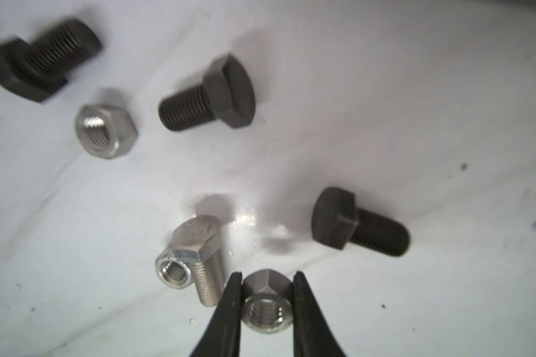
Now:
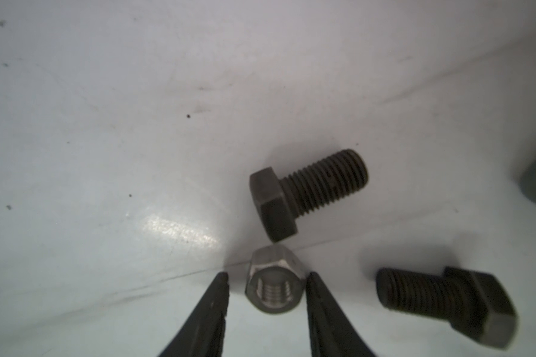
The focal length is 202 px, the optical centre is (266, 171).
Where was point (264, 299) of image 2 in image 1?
moved
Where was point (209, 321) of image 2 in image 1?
on the gripper
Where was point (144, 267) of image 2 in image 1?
[35, 172]
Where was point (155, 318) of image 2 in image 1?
[62, 213]
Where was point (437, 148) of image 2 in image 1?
out of view
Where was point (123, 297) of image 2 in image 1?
[36, 201]
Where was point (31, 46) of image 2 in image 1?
out of view
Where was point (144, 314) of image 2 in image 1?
[55, 211]
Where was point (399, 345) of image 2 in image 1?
[240, 179]
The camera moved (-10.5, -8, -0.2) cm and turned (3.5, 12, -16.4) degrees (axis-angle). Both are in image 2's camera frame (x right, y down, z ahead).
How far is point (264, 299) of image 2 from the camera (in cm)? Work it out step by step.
Same point in image 1: it moved, so can't triangulate
Depth ≈ 8.6 cm
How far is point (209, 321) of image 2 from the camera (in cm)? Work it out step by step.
Same point in image 1: it moves with the camera, so can't triangulate
Depth ≈ 6.8 cm
